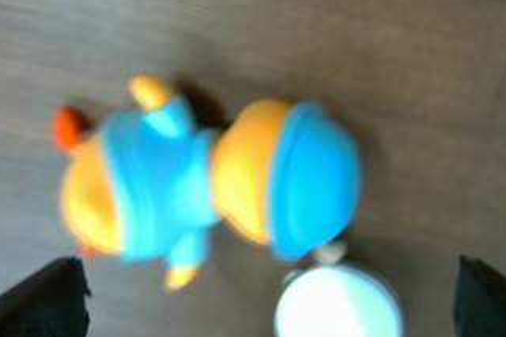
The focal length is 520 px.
[request] Give the lateral move that would center the gripper on the blue-and-orange toy at (x=165, y=177). Answer in centimeters. A rough figure will do. Answer in a sentence.
[reply] Measured sideways from the fingers, the position of the blue-and-orange toy at (x=165, y=177) is 4 centimeters to the left.
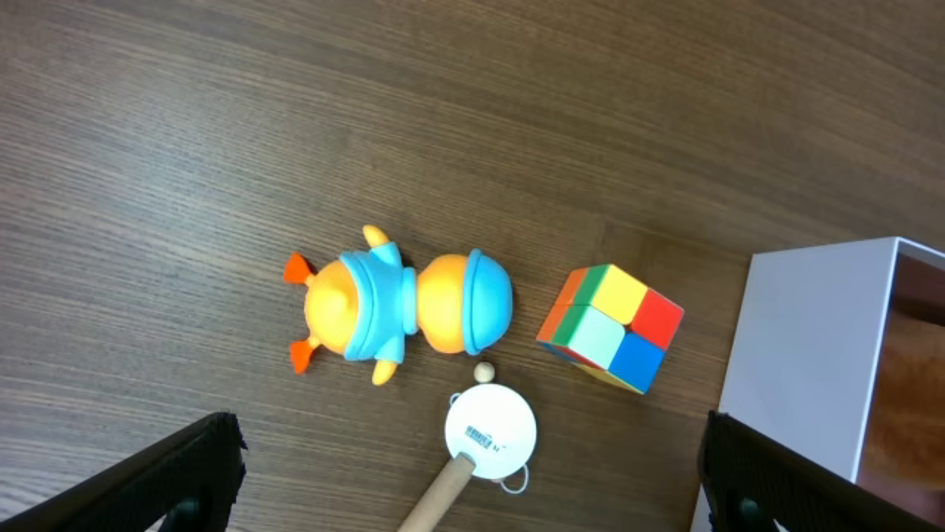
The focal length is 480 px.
[request] Give the lateral move that would center the gripper on the two-by-two puzzle cube at (x=612, y=324). Answer in centimeters. A rough figure will do. Answer in a sentence.
[reply] Measured sideways from the fingers, the position of the two-by-two puzzle cube at (x=612, y=324) is 7 centimeters to the right.
